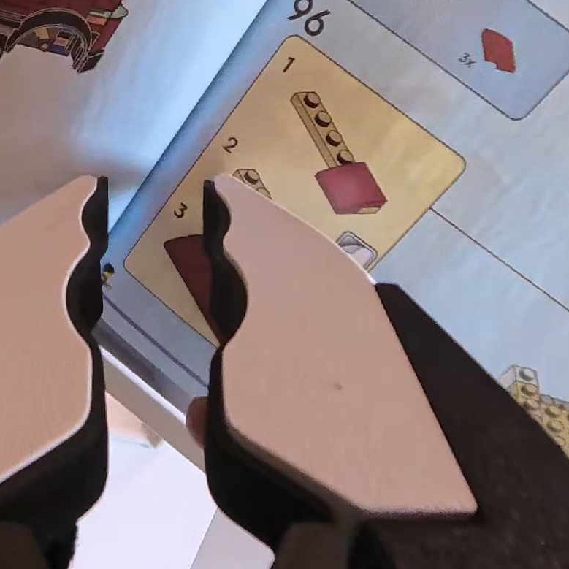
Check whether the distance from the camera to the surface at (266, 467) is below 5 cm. nope
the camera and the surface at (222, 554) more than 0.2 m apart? yep
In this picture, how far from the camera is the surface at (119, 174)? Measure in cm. roughly 13.6 cm
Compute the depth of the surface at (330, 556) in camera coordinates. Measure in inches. roughly 2.5 in
